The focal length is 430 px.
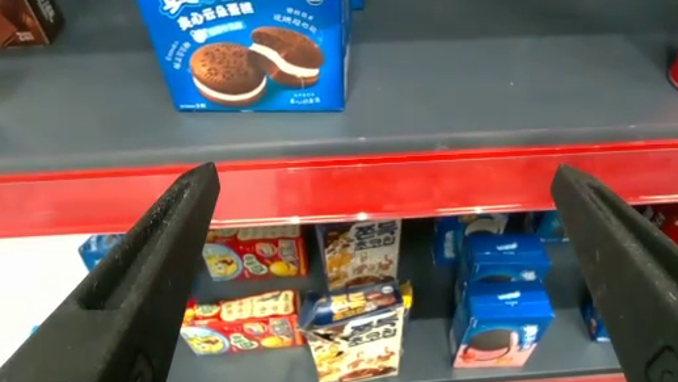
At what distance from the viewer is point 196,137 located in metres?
0.257

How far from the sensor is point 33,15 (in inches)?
13.30

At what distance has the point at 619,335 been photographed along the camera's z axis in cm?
9.2

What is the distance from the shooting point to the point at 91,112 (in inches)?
11.01

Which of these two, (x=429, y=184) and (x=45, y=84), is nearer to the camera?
(x=429, y=184)

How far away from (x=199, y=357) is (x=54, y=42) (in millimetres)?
408

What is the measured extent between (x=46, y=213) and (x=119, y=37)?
173 mm

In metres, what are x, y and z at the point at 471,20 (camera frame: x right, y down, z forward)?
(0.111, -0.143, 0.359)

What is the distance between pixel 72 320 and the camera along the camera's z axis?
7.6 cm

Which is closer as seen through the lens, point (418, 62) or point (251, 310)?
point (418, 62)

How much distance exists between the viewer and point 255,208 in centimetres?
25.6

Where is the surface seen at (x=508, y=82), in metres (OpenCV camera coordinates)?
(0.116, -0.074, 0.291)

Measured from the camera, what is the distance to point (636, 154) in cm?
25.1

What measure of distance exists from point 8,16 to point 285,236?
0.375 meters

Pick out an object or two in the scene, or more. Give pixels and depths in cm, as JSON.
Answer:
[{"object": "red edge strip", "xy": [366, 177], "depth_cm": 25.2}]

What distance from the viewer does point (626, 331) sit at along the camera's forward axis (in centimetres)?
9.0

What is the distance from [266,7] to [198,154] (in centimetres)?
8.9

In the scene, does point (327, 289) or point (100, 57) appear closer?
point (100, 57)
